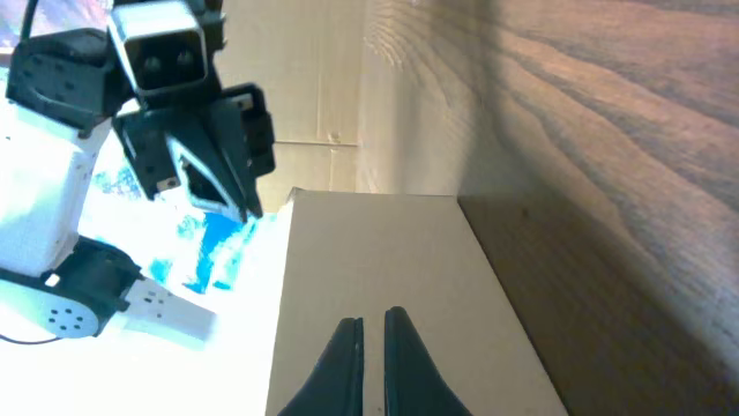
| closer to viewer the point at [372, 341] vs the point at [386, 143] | The point at [372, 341] |
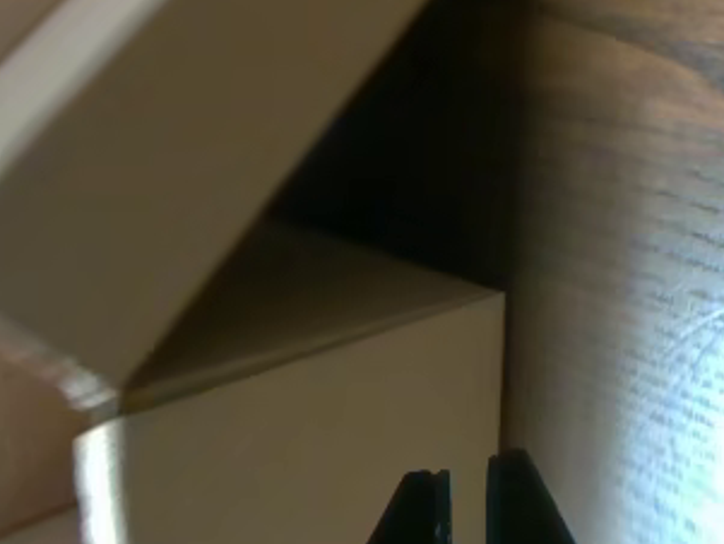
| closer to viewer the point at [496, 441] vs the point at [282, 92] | The point at [282, 92] |
